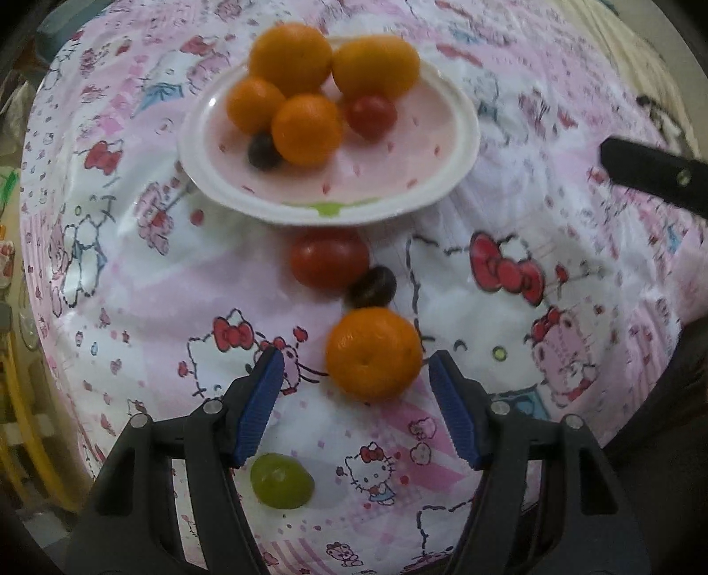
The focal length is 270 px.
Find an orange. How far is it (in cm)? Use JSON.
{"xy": [375, 350], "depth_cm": 11.4}
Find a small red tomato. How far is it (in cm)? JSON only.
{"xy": [372, 116], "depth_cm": 14.6}
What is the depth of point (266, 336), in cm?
13.4
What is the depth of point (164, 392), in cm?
11.3
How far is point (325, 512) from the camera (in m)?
0.107
